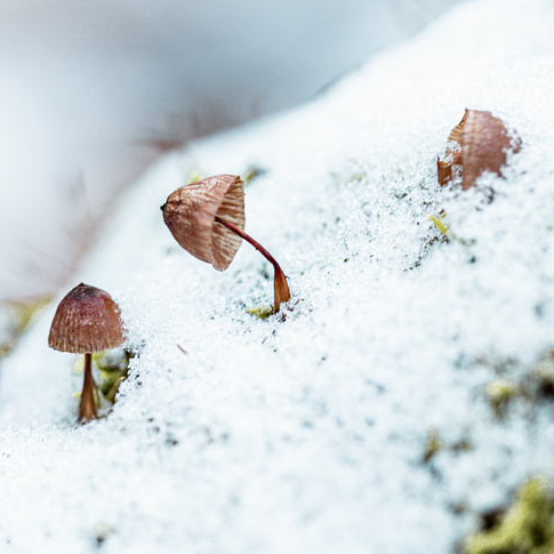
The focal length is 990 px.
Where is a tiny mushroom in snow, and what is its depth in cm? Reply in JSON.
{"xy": [87, 335], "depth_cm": 15.1}
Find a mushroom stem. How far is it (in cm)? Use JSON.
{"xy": [265, 254], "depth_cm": 14.8}
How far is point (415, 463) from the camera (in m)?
0.128
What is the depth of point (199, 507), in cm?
13.1
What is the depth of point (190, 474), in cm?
13.5
